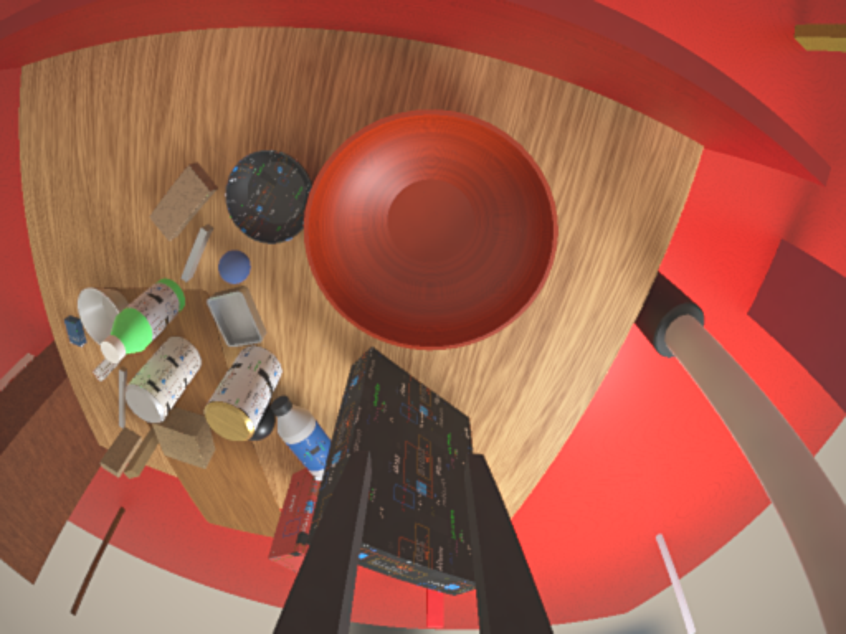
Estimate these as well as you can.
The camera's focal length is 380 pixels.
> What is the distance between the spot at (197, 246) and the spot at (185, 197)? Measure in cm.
6.3 cm
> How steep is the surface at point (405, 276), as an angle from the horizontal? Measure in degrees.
28°
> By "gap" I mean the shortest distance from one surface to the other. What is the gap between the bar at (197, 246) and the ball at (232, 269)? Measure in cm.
3.2 cm
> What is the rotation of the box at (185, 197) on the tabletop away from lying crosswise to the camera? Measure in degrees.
35°
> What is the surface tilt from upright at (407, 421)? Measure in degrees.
0°
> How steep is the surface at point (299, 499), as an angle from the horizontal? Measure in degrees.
90°
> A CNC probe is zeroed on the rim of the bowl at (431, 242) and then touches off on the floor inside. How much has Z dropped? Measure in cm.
6.9 cm
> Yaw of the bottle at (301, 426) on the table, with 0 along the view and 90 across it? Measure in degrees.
21°
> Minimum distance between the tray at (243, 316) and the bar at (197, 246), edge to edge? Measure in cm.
3.7 cm
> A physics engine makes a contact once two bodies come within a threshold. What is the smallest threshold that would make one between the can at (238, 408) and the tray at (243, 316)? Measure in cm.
1.0 cm
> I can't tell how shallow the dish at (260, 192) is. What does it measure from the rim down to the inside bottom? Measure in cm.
2.5 cm
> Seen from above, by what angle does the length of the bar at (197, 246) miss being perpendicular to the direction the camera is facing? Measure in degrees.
52°
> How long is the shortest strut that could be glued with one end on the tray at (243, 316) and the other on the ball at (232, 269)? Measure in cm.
1.5 cm
